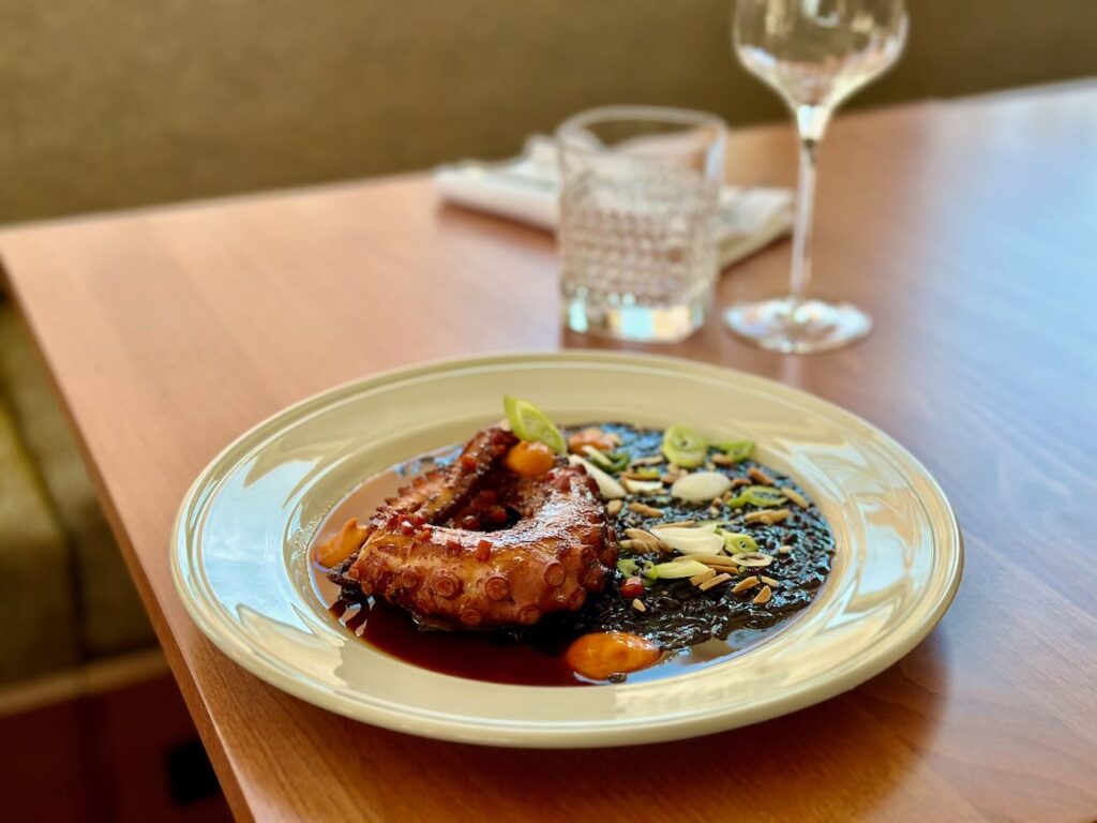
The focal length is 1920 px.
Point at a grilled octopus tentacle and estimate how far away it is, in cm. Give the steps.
Location: (489, 558)
Edge pixels: (350, 563), (613, 533)
Size in the image = sqrt((613 - 350)**2 + (563 - 533)**2) = 265 px
Actual size ~ 8.4 cm
Depth = focal length * actual size / size in the image = 1920 * 8.4 / 265 = 60.9 cm
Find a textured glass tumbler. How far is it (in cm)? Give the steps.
Location: (640, 221)
Edge pixels: (633, 339), (644, 108)
Size in the image = sqrt((644 - 633)**2 + (339 - 108)**2) = 231 px
Actual size ~ 10.7 cm
Depth = focal length * actual size / size in the image = 1920 * 10.7 / 231 = 88.9 cm
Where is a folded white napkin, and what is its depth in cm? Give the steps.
Location: (542, 188)
Edge pixels: (433, 175), (789, 224)
Size in the image = sqrt((789 - 433)**2 + (224 - 175)**2) = 359 px
Actual size ~ 19.8 cm
Depth = focal length * actual size / size in the image = 1920 * 19.8 / 359 = 105.9 cm
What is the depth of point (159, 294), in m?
0.963
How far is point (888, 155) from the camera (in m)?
1.185
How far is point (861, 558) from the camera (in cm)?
63.7
